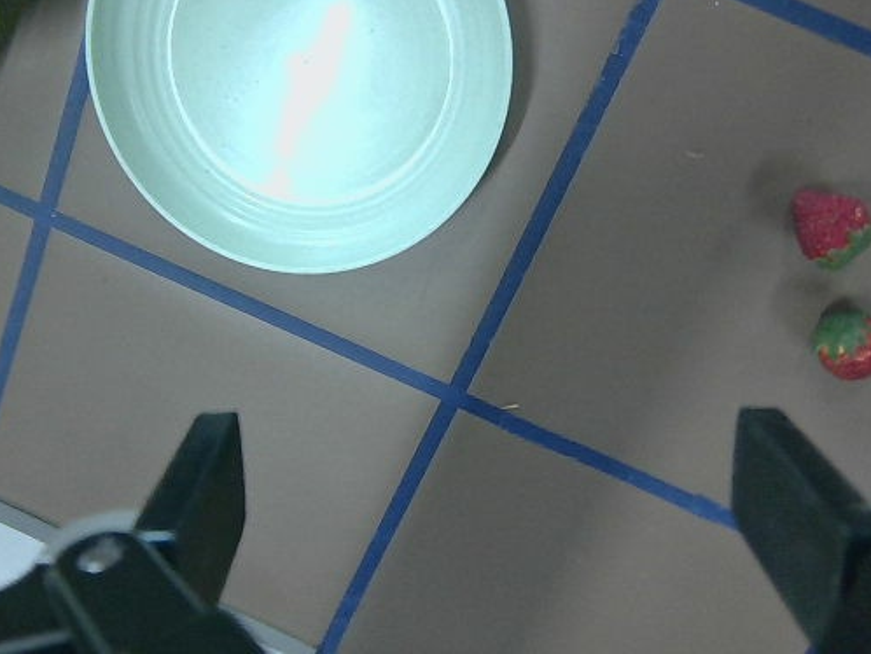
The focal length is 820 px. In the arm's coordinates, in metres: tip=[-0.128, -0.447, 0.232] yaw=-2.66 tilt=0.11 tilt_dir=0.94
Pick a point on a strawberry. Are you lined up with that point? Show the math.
Strawberry: pixel (835, 224)
Spot straight below the gripper: (513, 185)
Error right in the image ≈ 0.138 m
Error up in the image ≈ -0.011 m
Image right, in the arm's axes = (cos(yaw), sin(yaw)) = (cos(-2.66), sin(-2.66)) = (-0.886, -0.463)
Image up, in the arm's axes = (-sin(yaw), cos(yaw)) = (0.463, -0.886)
Move = error right · image right + error up · image up = 0.138 · (-0.886, -0.463) + (-0.011) · (0.463, -0.886) = (-0.127, -0.054) m
Target = tip + move = (-0.128, -0.447) + (-0.127, -0.054) = (-0.255, -0.501) m
Length of the move = √((-0.127)² + (-0.054)²) = 0.138 m
Lined up (within 0.02 m)? 0.138 ≥ 0.02, so no
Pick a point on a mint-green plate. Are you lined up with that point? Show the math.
Mint-green plate: pixel (298, 25)
Spot straight below the gripper: (513, 185)
Error right in the image ≈ -0.099 m
Error up in the image ≈ 0.076 m
Image right, in the arm's axes = (cos(yaw), sin(yaw)) = (cos(-2.66), sin(-2.66)) = (-0.886, -0.463)
Image up, in the arm's axes = (-sin(yaw), cos(yaw)) = (0.463, -0.886)
Move = error right · image right + error up · image up = -0.099 · (-0.886, -0.463) + 0.076 · (0.463, -0.886) = (0.123, -0.021) m
Target = tip + move = (-0.128, -0.447) + (0.123, -0.021) = (-0.005, -0.468) m
Length of the move = √(0.123² + (-0.021)²) = 0.125 m
Lined up (within 0.02 m)? 0.125 ≥ 0.02, so no
